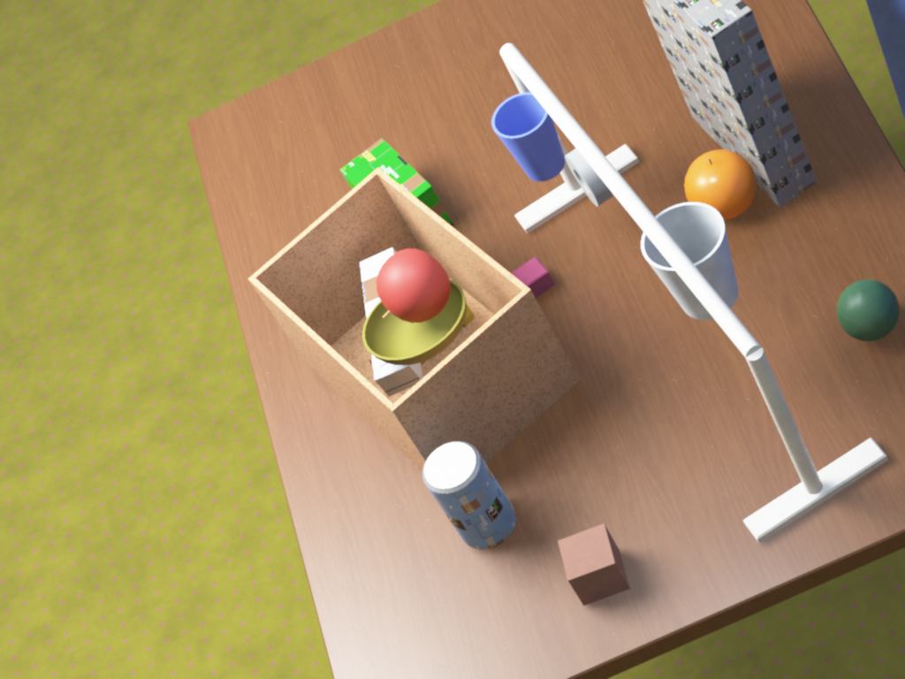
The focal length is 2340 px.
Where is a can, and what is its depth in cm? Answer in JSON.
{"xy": [469, 495], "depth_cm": 247.5}
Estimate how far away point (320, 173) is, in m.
3.006
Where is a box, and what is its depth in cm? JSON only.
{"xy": [733, 88], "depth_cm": 254.1}
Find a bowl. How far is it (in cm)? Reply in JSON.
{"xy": [414, 337], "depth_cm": 263.0}
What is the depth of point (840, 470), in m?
2.434
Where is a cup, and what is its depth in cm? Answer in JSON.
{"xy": [529, 136], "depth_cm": 261.7}
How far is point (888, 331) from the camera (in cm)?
250.2
